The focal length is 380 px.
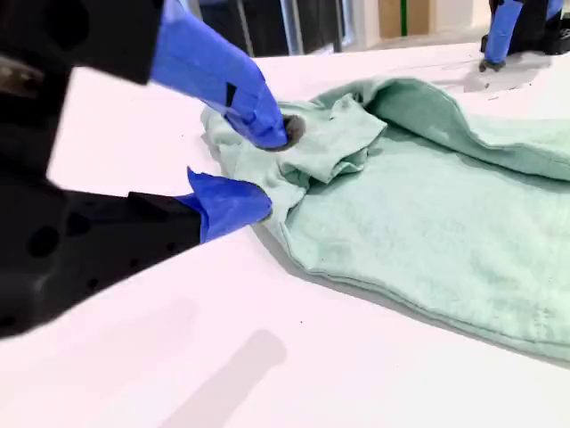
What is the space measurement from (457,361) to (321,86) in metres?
0.360

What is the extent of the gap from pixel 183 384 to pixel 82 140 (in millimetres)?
351

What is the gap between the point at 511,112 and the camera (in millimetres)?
255

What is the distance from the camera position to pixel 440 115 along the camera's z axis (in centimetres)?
21.7

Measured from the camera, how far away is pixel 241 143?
0.251 metres

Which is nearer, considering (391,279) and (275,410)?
(275,410)

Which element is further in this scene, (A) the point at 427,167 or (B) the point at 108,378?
(A) the point at 427,167

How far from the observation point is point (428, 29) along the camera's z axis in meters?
1.730

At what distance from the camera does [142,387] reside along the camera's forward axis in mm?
118

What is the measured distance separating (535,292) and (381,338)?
0.049 meters

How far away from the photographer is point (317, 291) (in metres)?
0.140

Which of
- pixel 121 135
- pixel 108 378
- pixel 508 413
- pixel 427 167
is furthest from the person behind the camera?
pixel 121 135

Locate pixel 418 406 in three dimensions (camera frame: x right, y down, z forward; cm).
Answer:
(2.9, 5.6, 9.9)

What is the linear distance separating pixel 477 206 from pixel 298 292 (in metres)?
0.086

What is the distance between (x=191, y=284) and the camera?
0.514 feet

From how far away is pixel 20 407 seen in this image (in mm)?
120

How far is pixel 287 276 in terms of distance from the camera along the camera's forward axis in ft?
0.492

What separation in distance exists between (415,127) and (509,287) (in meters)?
0.138

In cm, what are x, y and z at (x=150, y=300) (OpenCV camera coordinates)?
(-6.1, 4.1, 15.2)

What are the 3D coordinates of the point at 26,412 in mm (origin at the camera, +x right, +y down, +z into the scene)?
(-83, 68, 117)

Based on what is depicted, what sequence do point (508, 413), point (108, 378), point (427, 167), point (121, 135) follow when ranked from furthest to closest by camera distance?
1. point (121, 135)
2. point (427, 167)
3. point (108, 378)
4. point (508, 413)

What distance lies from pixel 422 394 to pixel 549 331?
0.040m

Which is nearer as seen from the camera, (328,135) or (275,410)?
(275,410)
